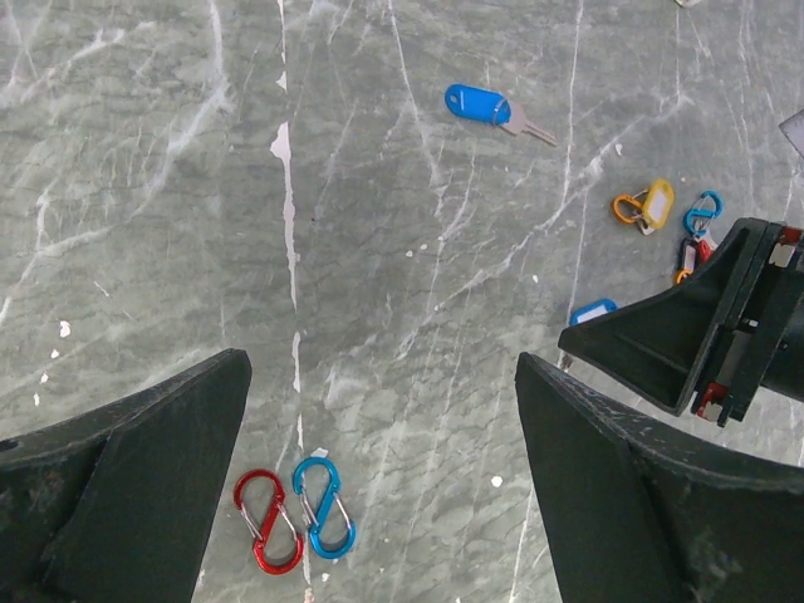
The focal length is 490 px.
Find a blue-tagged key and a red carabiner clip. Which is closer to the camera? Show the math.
Blue-tagged key: at (472, 103), depth: about 31.5 cm
Red carabiner clip: at (260, 533), depth: about 23.0 cm
Depths: 23.0 < 31.5
Closer to the camera: red carabiner clip
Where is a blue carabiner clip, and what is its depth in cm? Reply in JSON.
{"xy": [699, 216], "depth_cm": 40.7}
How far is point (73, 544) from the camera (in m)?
0.072
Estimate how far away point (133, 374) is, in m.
0.220
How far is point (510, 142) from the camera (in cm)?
33.2
